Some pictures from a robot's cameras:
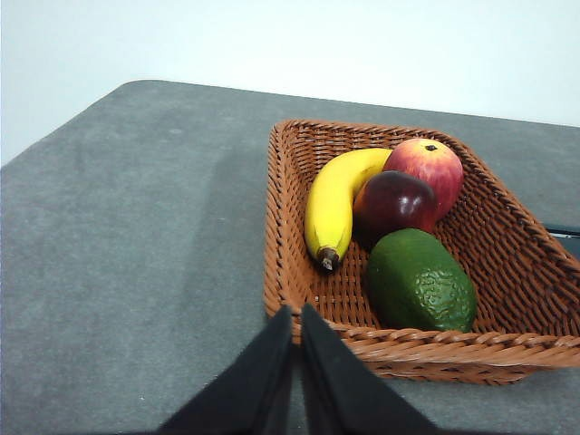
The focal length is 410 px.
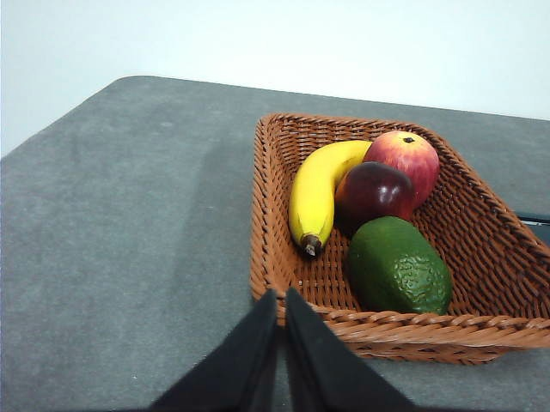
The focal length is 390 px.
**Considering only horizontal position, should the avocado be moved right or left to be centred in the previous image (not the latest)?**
Left

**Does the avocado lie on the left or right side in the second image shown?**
Right

